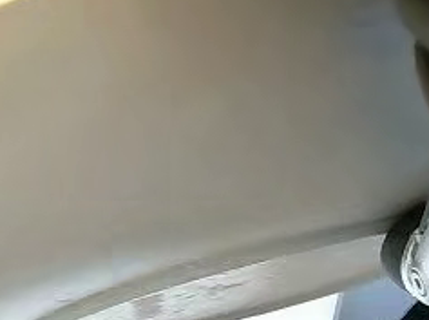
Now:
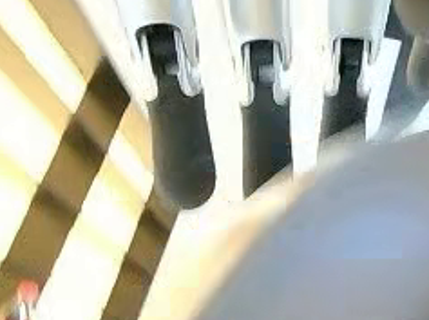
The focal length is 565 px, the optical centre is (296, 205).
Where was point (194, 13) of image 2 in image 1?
hidden
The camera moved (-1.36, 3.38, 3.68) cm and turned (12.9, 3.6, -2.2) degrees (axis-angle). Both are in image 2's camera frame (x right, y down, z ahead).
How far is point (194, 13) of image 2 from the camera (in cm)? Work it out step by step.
Same point in image 1: hidden, so can't triangulate
Depth by eye ≈ 15.3 cm
